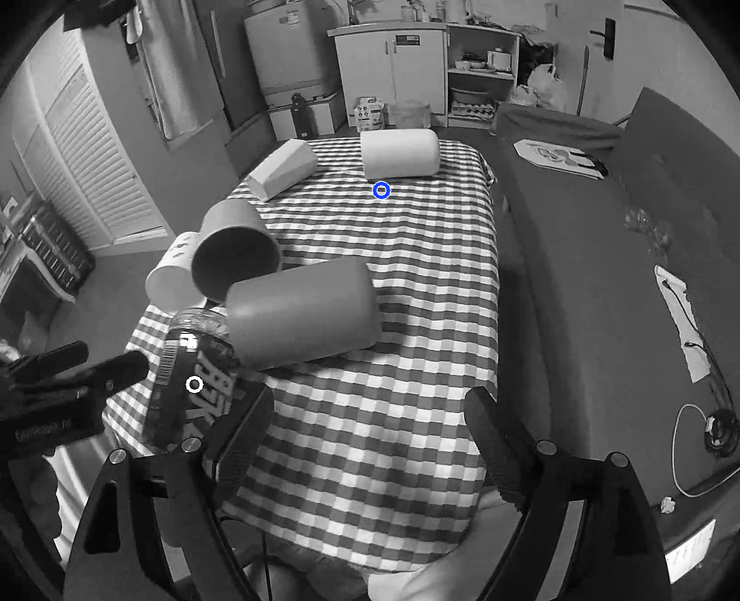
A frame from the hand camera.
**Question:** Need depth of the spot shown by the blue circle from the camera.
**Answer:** 353 millimeters

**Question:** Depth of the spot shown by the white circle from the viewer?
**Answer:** 159 millimeters

